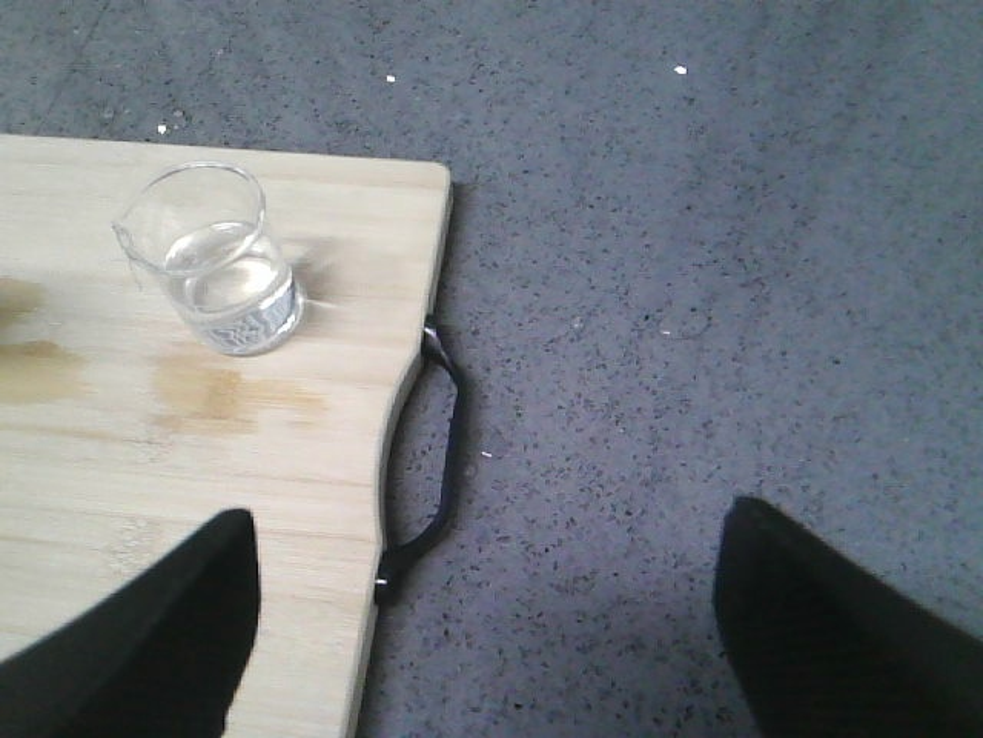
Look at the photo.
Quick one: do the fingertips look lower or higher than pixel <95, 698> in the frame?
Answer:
Higher.
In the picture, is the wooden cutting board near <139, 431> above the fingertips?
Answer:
Yes.
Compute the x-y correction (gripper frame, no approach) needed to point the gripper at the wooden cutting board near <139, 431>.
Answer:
Left: 13.2 centimetres; down: 5.5 centimetres.
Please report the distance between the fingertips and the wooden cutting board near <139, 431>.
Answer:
About 21.3 centimetres.
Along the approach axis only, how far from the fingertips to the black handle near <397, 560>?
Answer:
About 11.9 centimetres.
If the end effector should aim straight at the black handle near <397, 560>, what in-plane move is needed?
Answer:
Left: 3.3 centimetres; down: 8.7 centimetres.
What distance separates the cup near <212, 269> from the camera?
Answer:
About 25.5 centimetres.
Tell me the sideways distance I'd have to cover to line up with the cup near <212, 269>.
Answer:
Left: 9.4 centimetres.
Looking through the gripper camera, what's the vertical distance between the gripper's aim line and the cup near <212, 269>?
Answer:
Up: 0.8 centimetres.
